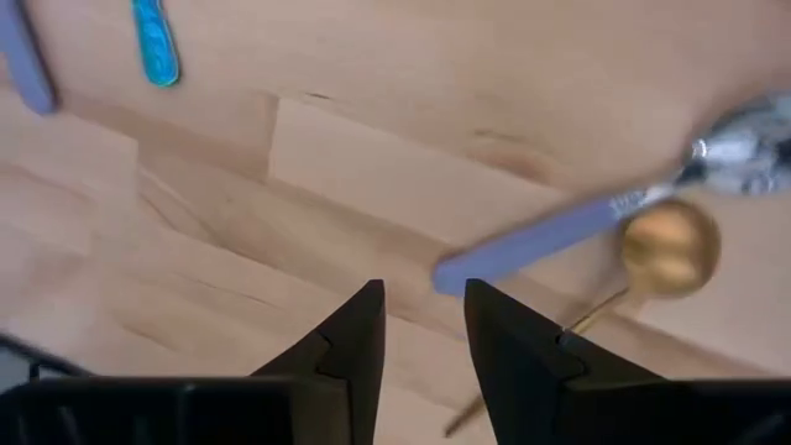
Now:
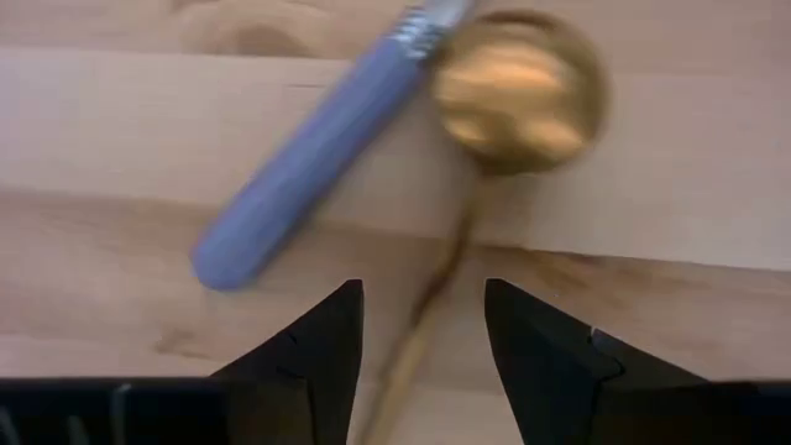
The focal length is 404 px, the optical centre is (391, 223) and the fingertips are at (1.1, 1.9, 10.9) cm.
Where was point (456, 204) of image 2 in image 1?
[608, 289]
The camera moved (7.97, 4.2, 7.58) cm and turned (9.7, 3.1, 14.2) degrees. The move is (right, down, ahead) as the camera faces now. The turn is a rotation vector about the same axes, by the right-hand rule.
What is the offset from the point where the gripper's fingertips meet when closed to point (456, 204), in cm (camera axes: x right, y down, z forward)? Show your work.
In image 1: (608, 289)
Lens distortion: small
Without the rotation = (608, 289) rotated by (-9.7, -3.1, -14.2) degrees = (605, 304)
Parallax in x = 605 - 456 = 149 px
Pixels from centre = 605 - 391 = 214 px
Depth = (focal length * move right - pixels from centre * move ahead) / parallax = (404 * 7.97 - 214 * 7.58) / 149 = (3219.88 - 1622.12) / 149 = 1597.76 / 149 = 10.7 cm
Right of the camera = (x - centre x) * depth / focal length = (456 - 391) * 10.7 / 404 = 1.7 cm
Down from the camera = (y - centre y) * depth / focal length = (204 - 223) * 10.7 / 404 = -0.5 cm
From the fingertips = (right, down, depth) - fingertips = (1.7, -0.5, 10.7) - (1.1, 1.9, 10.9) = (0.6, -2.4, -0.2) cm
Between the fingers? no
